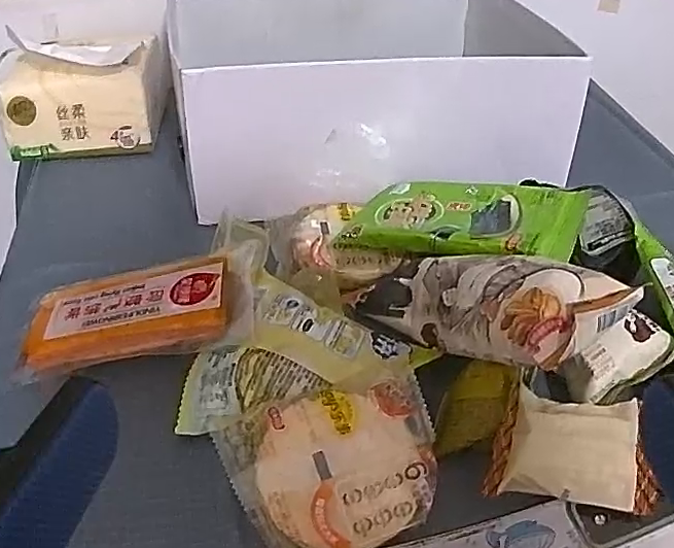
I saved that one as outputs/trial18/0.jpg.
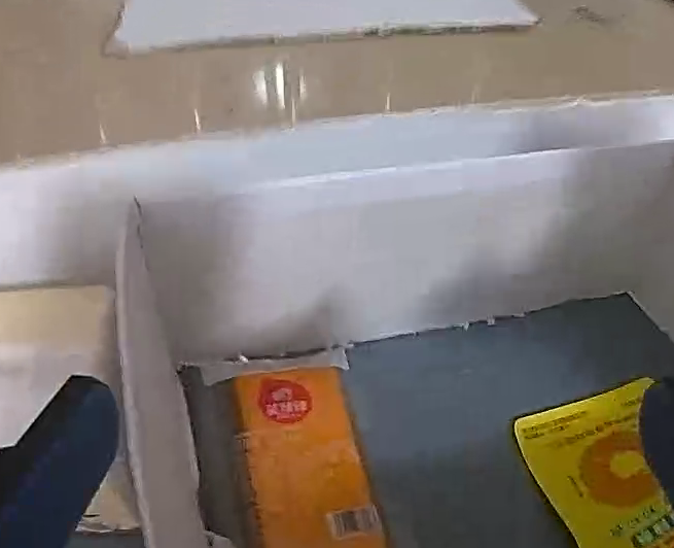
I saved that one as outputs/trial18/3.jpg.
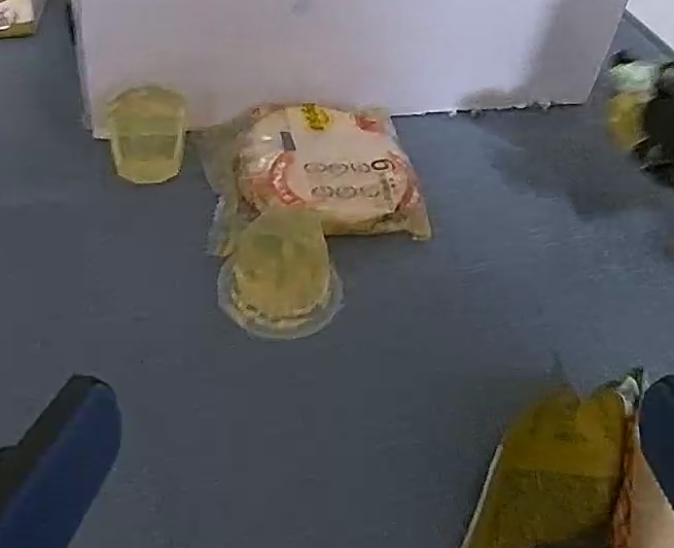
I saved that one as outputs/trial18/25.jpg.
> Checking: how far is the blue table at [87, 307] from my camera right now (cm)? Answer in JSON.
{"value_cm": 21.8}
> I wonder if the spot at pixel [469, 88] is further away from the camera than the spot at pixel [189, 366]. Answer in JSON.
{"value": true}
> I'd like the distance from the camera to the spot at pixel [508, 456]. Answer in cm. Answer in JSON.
{"value_cm": 18.6}
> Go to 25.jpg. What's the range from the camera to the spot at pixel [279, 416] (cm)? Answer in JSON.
{"value_cm": 20.3}
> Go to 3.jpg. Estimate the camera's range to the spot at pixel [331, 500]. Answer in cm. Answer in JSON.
{"value_cm": 27.8}
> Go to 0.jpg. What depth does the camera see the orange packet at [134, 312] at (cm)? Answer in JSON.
{"value_cm": 32.7}
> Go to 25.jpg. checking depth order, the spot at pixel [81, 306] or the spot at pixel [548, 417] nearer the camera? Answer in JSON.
{"value": "spot at pixel [548, 417]"}
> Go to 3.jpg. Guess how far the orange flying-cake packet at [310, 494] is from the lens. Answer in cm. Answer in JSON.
{"value_cm": 28.0}
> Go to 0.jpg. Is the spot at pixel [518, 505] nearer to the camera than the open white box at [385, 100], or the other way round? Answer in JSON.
{"value": "spot at pixel [518, 505]"}
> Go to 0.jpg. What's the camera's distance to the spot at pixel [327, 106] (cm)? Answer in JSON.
{"value_cm": 38.9}
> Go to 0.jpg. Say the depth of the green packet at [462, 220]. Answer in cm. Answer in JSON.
{"value_cm": 36.0}
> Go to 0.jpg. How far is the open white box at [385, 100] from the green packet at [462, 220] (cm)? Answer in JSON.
{"value_cm": 9.7}
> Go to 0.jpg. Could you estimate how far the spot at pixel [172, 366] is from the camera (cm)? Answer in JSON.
{"value_cm": 34.2}
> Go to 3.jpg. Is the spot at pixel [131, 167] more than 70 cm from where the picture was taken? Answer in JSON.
{"value": false}
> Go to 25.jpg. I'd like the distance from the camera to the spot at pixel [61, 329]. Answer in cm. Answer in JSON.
{"value_cm": 21.0}
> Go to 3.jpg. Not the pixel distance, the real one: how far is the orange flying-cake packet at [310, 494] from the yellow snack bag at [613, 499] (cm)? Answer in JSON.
{"value_cm": 14.1}
